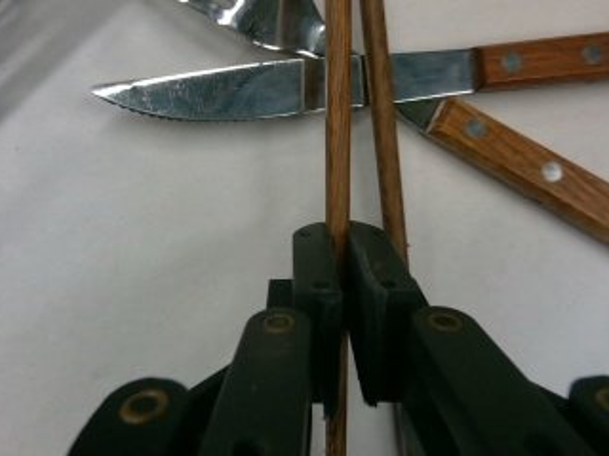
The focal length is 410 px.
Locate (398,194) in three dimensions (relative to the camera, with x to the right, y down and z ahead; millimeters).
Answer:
(27, -10, 120)

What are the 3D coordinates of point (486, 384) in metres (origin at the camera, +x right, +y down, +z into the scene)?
(0.024, 0.021, 0.054)

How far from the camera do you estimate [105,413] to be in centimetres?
5.4

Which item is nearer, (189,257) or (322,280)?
(322,280)

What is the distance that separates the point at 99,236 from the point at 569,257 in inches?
5.68

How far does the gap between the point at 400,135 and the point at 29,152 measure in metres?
0.109

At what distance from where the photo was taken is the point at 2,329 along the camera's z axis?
11.2 centimetres

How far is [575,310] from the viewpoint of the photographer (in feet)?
0.428

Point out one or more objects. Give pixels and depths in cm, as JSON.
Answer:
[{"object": "knife blade", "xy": [202, 90], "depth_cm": 11.3}]

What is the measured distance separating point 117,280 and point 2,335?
0.033 meters

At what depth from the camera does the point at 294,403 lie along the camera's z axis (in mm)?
51

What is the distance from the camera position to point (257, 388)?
0.054 metres

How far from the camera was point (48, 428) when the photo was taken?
111 mm

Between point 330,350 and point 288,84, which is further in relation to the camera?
point 288,84

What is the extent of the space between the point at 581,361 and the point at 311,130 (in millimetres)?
112

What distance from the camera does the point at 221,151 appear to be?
0.123 metres

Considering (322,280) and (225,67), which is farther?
(225,67)

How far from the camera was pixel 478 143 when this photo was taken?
120 mm
